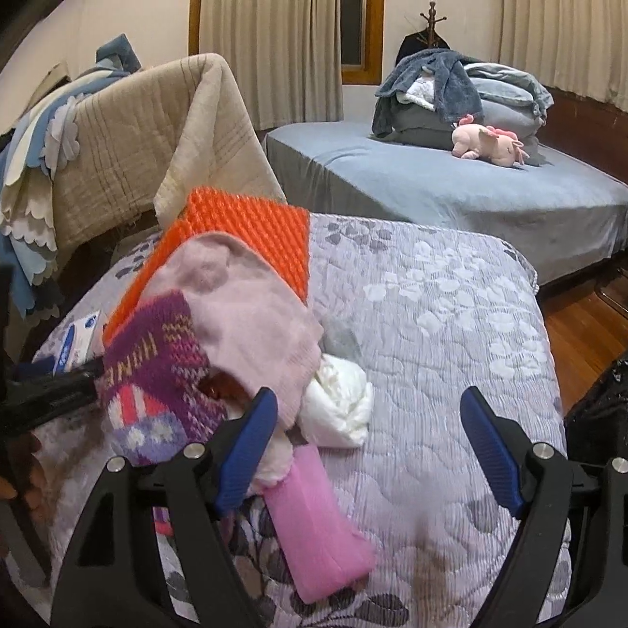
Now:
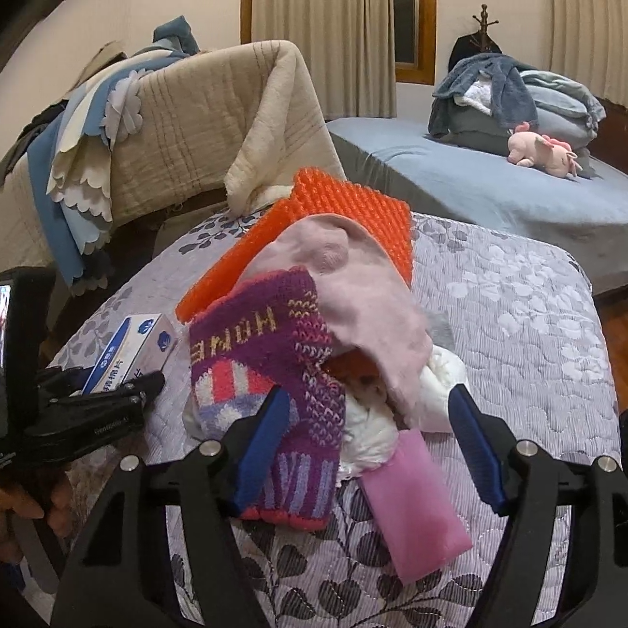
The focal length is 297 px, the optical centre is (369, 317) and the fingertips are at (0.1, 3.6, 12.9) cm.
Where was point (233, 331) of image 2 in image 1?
[131, 356]
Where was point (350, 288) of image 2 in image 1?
[223, 307]
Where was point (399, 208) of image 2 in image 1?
[295, 216]
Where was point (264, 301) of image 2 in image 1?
[146, 327]
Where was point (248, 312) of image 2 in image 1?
[137, 338]
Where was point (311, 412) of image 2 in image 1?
[194, 432]
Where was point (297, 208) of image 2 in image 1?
[187, 228]
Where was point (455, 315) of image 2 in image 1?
[369, 319]
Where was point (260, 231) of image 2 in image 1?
[158, 255]
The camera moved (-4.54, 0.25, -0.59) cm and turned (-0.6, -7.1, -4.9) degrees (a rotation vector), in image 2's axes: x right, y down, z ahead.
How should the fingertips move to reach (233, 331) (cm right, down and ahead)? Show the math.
Same point in image 1: (131, 356)
Lens distortion: too large to triangulate
Depth by eye ≈ 14.8 cm
Right of the camera ≈ -7.3 cm
Down from the camera ≈ 0.8 cm
Offset = (right, down, depth) - fingertips = (-7.3, 0.8, 14.8) - (0.1, 3.6, 12.9) = (-7.4, -2.8, 1.9) cm
Would closing now pinch that exact spot? no
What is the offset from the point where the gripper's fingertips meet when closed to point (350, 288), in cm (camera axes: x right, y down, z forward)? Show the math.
Same point in image 1: (223, 307)
Lens distortion: too large to triangulate
Depth by eye ≈ 14.9 cm
Right of the camera = (x - centre x) × depth / focal length = (350 - 369) × 14.9 / 297 = -1.0 cm
Down from the camera = (y - centre y) × depth / focal length = (288 - 317) × 14.9 / 297 = -1.5 cm
Offset = (right, down, depth) - fingertips = (-1.0, -1.5, 14.9) - (0.1, 3.6, 12.9) = (-1.1, -5.1, 2.0) cm
Would closing now pinch that exact spot? no
